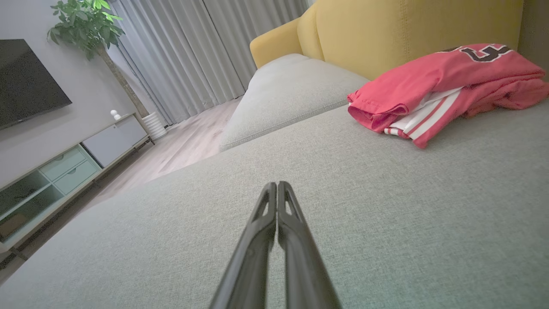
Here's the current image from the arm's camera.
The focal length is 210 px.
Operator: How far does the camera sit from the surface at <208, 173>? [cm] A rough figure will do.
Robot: 39cm.
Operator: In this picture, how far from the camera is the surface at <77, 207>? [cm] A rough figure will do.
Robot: 191cm.
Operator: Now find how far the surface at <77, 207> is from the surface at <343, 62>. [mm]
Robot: 2500mm.
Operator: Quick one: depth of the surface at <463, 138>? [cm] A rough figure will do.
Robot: 23cm.
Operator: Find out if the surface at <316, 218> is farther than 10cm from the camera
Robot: Yes.
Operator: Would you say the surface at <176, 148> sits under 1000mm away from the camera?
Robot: No.
